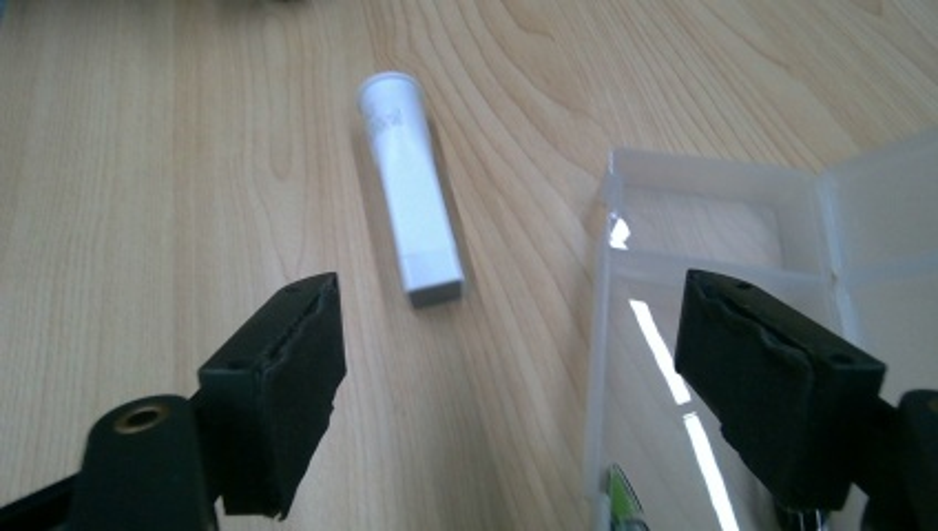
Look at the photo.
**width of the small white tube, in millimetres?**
19mm

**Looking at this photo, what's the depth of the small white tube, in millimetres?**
165mm

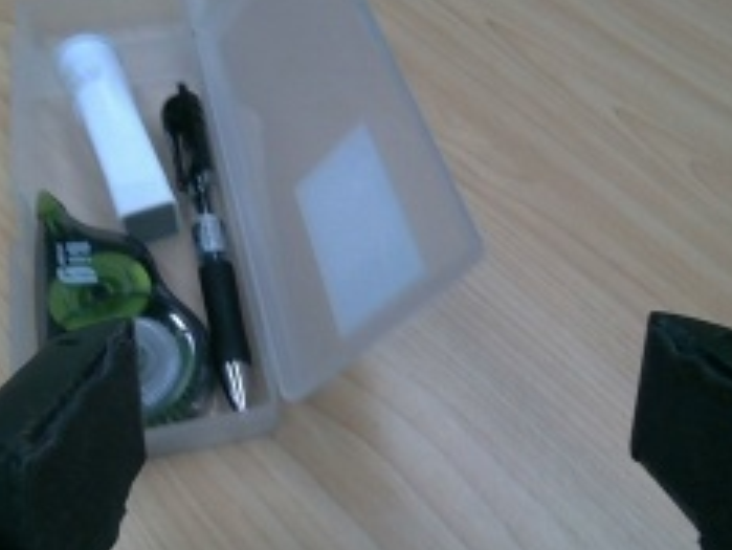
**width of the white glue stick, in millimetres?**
18mm

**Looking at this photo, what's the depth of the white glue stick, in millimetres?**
241mm

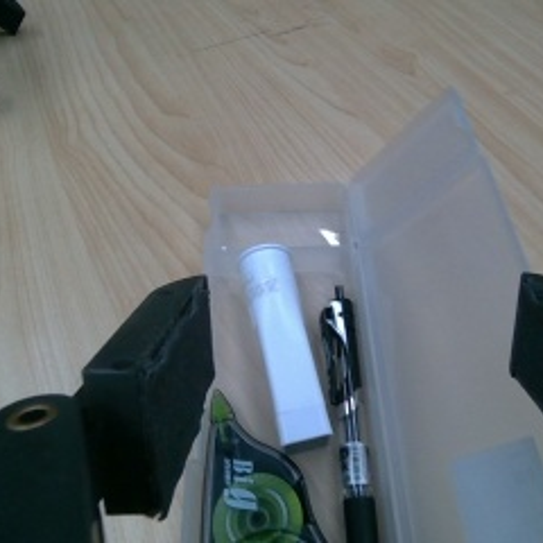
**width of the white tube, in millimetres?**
18mm

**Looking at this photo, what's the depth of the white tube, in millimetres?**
202mm

